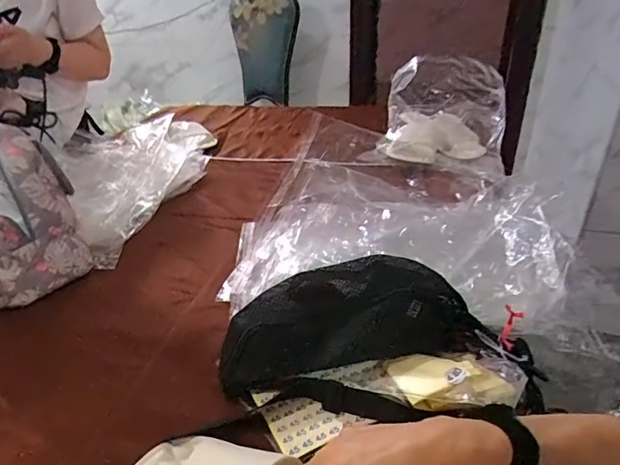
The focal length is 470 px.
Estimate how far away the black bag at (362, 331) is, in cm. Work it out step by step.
Edge pixels: (219, 374), (545, 376)
Physical size ≈ 35.5 cm
Size in the image = √((545 - 219)² + (376 - 374)²) = 326 px
Depth = focal length × physical size / size in the image = 470 × 35.5 / 326 = 51.2 cm
